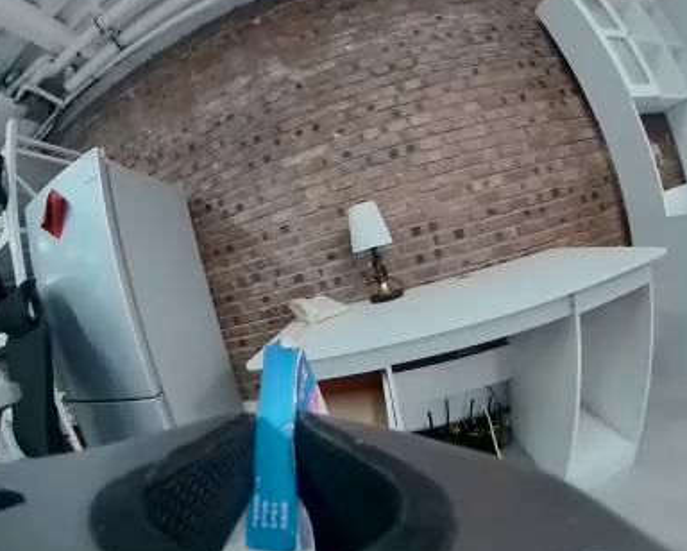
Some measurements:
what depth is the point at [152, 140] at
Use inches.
around 46 in
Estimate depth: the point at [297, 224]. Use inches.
around 47 in
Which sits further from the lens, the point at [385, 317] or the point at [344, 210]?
the point at [344, 210]
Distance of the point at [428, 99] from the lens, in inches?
around 44 in
